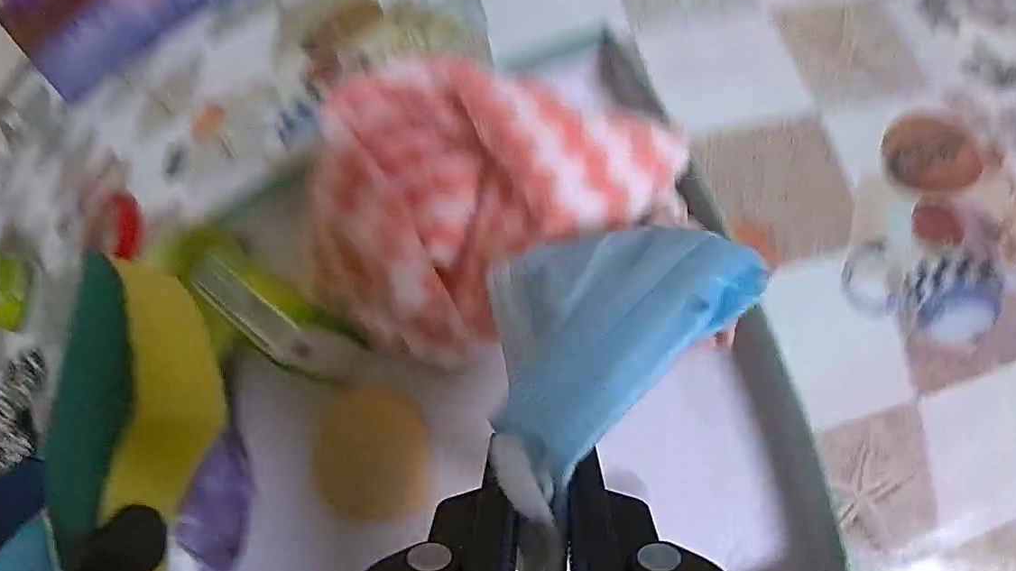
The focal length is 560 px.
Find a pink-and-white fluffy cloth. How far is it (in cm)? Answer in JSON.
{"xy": [443, 170], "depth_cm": 19.6}
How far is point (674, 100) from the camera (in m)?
0.22
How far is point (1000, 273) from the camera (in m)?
0.17
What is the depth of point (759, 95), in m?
0.21
